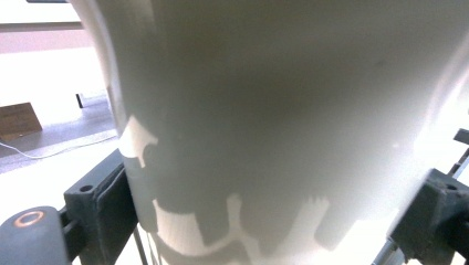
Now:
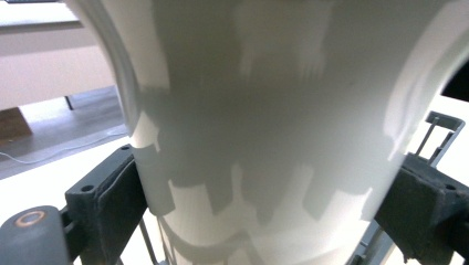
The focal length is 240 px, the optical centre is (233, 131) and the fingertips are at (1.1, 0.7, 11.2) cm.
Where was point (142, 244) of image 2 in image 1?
[135, 251]
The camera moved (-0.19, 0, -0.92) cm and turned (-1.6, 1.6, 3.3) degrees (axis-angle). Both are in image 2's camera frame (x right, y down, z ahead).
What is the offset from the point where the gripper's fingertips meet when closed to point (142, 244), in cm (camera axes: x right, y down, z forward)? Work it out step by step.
Same point in image 1: (135, 251)
Lens distortion: small
With the camera's turn undone = (135, 251) rotated by (1.6, -1.6, -3.3) degrees = (135, 250)
Shift in x = 135 − 142 = -7 px, too small to triangulate
Estimated depth ≈ 20.5 cm
Right of the camera = (x − centre x) × depth ÷ focal length = (142 − 233) × 20.5 ÷ 240 = -7.8 cm
Down from the camera = (y − centre y) × depth ÷ focal length = (244 − 131) × 20.5 ÷ 240 = 9.7 cm
Offset = (right, down, depth) − fingertips = (-7.8, 9.7, 20.5) − (1.1, 0.7, 11.2) = (-8.9, 9.0, 9.3) cm
Between the fingers? no
